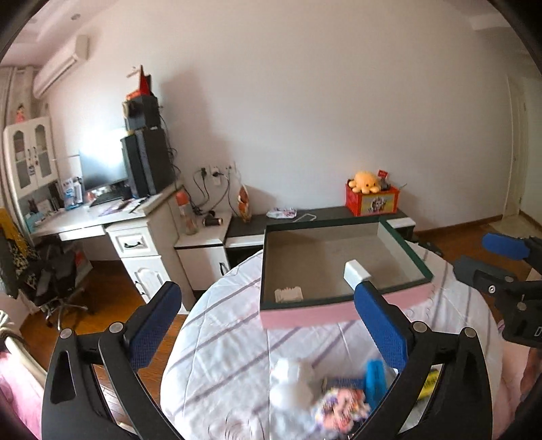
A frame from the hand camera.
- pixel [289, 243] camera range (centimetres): 47
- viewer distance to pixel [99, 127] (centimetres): 111
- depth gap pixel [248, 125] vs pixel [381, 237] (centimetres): 74
